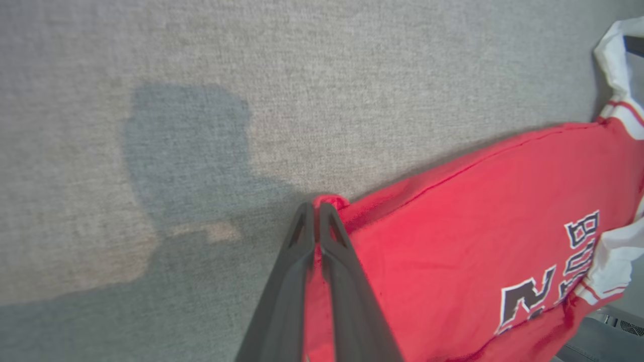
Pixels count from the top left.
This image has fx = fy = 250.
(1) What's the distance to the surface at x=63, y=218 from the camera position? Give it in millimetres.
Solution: 78 millimetres
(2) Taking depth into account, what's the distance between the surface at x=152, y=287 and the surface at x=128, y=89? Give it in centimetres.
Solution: 7.1 centimetres
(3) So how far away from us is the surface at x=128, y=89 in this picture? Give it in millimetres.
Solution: 80 millimetres
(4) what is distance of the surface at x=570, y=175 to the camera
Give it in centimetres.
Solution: 18.4 centimetres
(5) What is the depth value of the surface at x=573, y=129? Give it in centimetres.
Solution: 17.3 centimetres
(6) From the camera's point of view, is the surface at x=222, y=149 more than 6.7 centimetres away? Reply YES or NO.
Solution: YES
